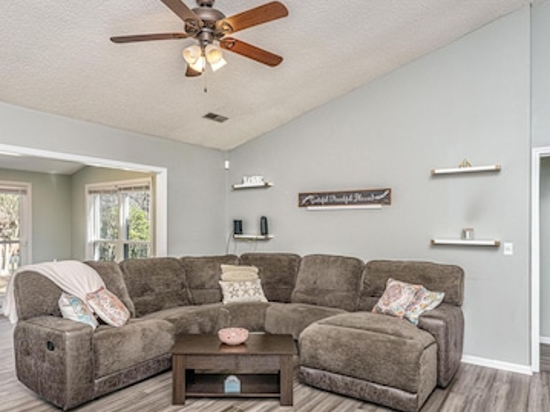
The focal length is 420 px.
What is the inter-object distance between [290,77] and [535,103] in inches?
92.3

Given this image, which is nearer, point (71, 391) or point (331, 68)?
point (71, 391)

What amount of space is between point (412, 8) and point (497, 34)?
1.17 meters

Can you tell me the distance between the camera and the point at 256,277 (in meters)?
5.01

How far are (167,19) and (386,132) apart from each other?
2787 mm

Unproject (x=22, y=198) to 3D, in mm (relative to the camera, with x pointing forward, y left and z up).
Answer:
(6925, 4330, 121)

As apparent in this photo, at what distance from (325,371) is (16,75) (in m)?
3.46

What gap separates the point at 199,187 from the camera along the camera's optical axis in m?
5.78

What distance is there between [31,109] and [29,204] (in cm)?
372

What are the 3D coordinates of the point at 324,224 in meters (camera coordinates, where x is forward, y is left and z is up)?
(5.27, -0.60, -0.24)

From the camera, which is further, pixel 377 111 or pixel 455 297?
pixel 377 111

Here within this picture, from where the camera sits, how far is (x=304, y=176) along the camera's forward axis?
5.46 m

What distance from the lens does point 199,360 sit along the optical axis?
313 cm

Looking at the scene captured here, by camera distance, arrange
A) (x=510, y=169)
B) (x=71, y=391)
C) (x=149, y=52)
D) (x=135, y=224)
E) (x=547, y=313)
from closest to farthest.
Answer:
(x=71, y=391), (x=149, y=52), (x=510, y=169), (x=547, y=313), (x=135, y=224)

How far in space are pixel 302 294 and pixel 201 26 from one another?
10.5 feet

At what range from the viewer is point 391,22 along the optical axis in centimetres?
383

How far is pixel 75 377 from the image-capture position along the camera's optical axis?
115 inches

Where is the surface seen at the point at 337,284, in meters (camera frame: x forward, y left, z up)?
(4.63, -0.68, -0.87)

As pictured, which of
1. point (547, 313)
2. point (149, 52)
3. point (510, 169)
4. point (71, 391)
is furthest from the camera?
point (547, 313)

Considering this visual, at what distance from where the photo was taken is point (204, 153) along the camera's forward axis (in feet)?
19.3

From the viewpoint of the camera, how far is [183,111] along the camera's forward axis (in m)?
4.66

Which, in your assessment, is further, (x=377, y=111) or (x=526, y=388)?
(x=377, y=111)

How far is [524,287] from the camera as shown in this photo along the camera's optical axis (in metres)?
4.03
